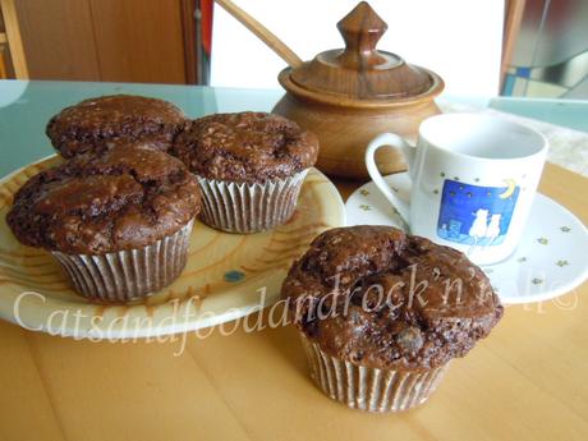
Prompt: Jaw opening for the white ceramic mug at x=468, y=182?
Response: 0.075 meters

Prompt: Jaw opening for the mug handle at x=377, y=174?
Response: 0.021 meters

Prompt: Jaw opening for the muffin on table at x=385, y=313?
Response: 0.077 meters

Prompt: Longest side of the mug handle at x=377, y=174 — how long?
Response: 0.045 meters

Prompt: Depth reading at the mug handle at x=377, y=174?
Response: 0.400 meters

